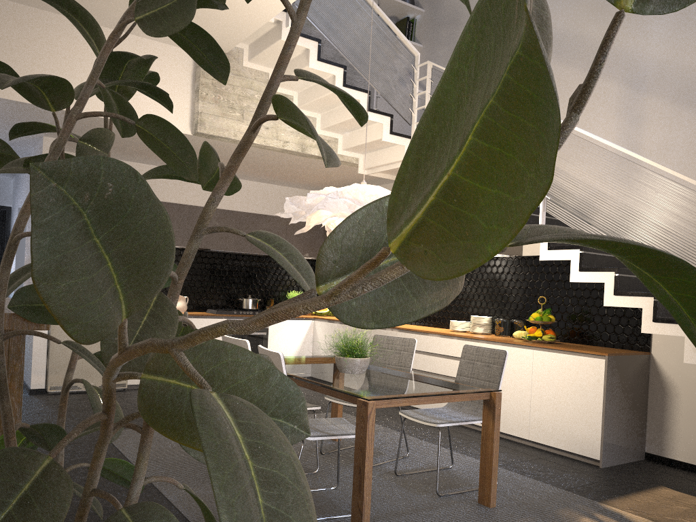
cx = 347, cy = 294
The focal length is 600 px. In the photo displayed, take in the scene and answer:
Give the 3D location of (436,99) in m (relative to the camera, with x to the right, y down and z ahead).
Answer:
(0.06, -0.12, 0.38)

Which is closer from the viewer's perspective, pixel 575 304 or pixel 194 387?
pixel 194 387

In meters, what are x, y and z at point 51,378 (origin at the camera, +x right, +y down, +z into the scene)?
(-3.14, 0.89, 6.39)

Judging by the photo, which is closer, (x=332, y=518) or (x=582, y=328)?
(x=332, y=518)

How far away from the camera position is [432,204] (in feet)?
1.24

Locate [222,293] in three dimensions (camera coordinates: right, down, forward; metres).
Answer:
(-1.70, -0.01, 8.17)

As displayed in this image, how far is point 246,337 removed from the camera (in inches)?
305

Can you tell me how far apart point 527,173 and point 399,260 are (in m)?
0.13

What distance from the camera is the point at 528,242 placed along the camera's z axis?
434mm

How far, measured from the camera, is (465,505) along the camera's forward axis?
11.9 ft

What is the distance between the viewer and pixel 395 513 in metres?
3.44

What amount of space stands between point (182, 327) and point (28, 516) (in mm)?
705

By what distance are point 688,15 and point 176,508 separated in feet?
17.3

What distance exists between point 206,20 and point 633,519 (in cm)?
500

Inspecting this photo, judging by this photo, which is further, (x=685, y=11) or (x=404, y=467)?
(x=685, y=11)

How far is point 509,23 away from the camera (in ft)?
0.92

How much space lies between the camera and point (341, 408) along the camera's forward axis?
503 cm

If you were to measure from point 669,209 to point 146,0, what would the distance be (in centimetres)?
382

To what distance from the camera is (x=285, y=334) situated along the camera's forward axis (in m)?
8.06

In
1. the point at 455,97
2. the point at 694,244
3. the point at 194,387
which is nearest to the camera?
the point at 455,97

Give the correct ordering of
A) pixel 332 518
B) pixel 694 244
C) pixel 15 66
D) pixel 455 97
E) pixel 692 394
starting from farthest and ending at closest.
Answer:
pixel 15 66
pixel 692 394
pixel 694 244
pixel 332 518
pixel 455 97

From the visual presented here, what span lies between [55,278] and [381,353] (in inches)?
179

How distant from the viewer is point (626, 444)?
15.8ft
